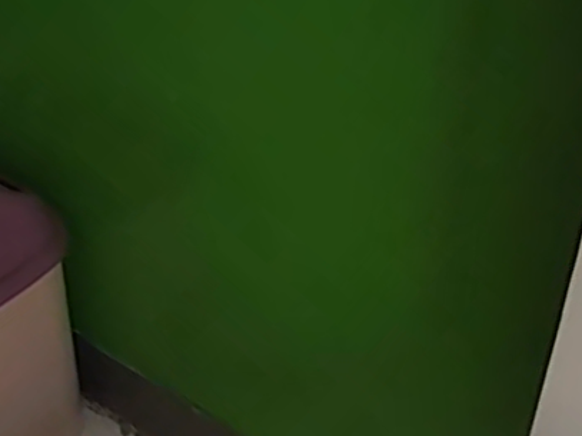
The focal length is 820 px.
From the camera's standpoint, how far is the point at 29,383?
85.7 cm

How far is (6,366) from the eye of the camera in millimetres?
843

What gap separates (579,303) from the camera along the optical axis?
15.78 inches

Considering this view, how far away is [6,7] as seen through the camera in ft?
3.463

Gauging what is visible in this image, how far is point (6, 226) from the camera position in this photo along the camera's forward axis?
0.722 meters

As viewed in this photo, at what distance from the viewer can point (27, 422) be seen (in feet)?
2.844

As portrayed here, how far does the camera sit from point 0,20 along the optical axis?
1.073m

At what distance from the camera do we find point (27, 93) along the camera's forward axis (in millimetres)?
908
